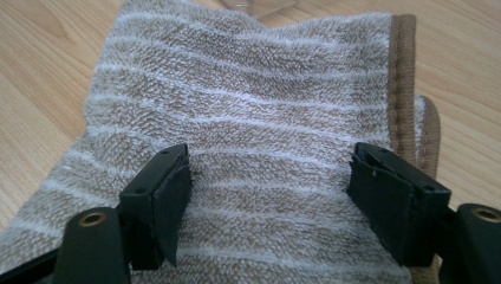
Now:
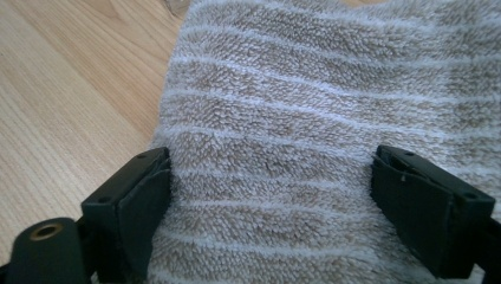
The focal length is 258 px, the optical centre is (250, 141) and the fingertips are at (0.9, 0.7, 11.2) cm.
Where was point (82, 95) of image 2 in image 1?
[22, 113]
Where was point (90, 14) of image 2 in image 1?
[36, 33]
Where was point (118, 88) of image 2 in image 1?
[62, 106]
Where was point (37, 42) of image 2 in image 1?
out of view
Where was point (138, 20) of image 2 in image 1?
[87, 40]
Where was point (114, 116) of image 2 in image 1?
[55, 134]
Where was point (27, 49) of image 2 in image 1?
out of view
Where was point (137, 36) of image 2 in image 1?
[85, 54]
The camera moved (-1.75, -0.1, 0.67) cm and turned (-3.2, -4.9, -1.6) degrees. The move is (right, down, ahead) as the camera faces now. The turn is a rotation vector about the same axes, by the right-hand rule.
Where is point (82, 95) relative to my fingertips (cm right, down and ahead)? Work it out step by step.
Match in image 1: (22, 113)
Lens distortion: small
Without the rotation = (22, 113) rotated by (3.2, 4.9, 1.6) degrees = (58, 95)
Disparity in x = 58 - 82 = -24 px
Pixels from centre = 58 - 250 = -192 px
Depth = (focal length * move right - pixels from centre * move ahead) / disparity = (258 * (-1.75) - (-192) * 0.67) / (-24) = (-451.5 - (-128.64)) / (-24) = -322.86 / (-24) = 13.5 cm
Right of the camera = (x - centre x) * depth / focal length = (82 - 250) * 13.5 / 258 = -8.8 cm
Down from the camera = (y - centre y) * depth / focal length = (95 - 141) * 13.5 / 258 = -2.4 cm
Offset = (right, down, depth) - fingertips = (-8.8, -2.4, 13.5) - (0.9, 0.7, 11.2) = (-9.7, -3.1, 2.3) cm
If I closed now, would that point be between the fingertips? no
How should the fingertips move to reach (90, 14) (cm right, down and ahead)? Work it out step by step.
Match in image 1: (36, 33)
Lens distortion: small
Without the rotation = (36, 33) rotated by (3.2, 4.9, 1.6) degrees = (69, 18)
Disparity in x = 69 - 90 = -21 px
Pixels from centre = 69 - 250 = -181 px
Depth = (focal length * move right - pixels from centre * move ahead) / disparity = (258 * (-1.75) - (-181) * 0.67) / (-21) = (-451.5 - (-121.27)) / (-21) = -330.23 / (-21) = 15.7 cm
Right of the camera ~ -9.8 cm
Down from the camera ~ -7.8 cm
Offset = (right, down, depth) - fingertips = (-9.8, -7.8, 15.7) - (0.9, 0.7, 11.2) = (-10.7, -8.5, 4.5) cm
If I closed now, would that point be between the fingertips? no
